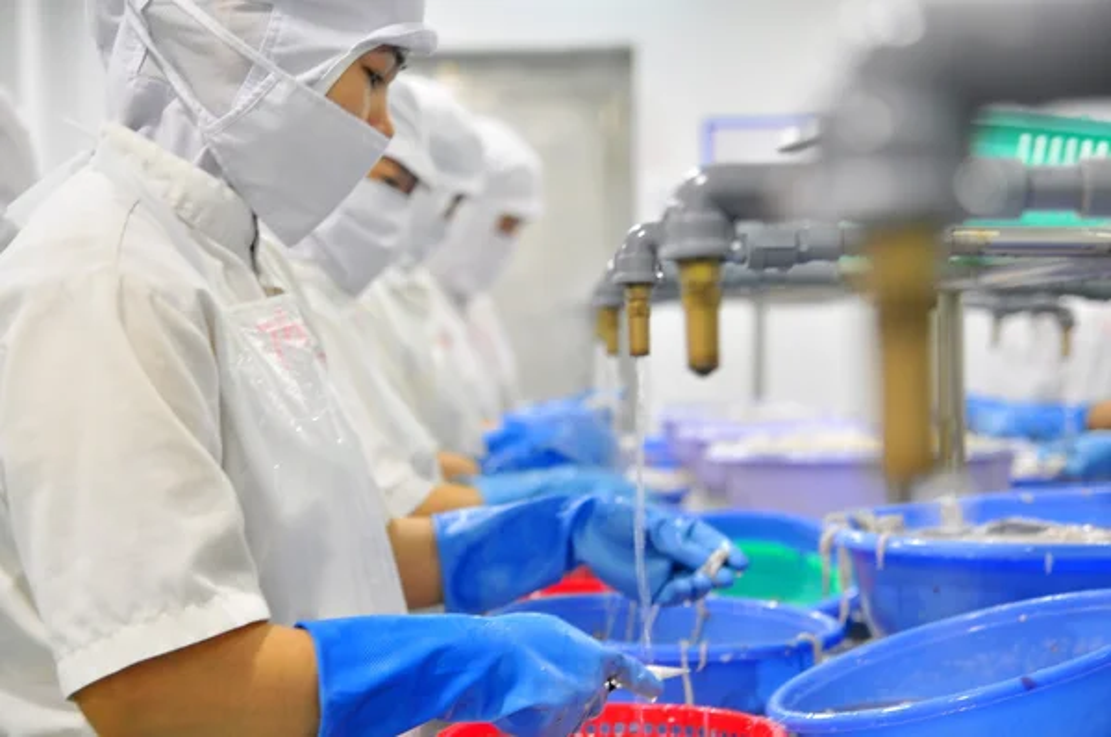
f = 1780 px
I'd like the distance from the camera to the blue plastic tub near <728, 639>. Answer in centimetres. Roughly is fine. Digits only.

178

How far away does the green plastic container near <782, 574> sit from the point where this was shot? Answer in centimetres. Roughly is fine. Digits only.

217

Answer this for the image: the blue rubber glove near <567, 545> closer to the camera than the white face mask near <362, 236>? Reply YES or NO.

YES

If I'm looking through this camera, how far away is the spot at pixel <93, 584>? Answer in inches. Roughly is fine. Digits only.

54

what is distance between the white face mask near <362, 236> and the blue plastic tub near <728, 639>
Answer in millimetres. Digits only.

869

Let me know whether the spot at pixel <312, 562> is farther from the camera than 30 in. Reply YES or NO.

YES

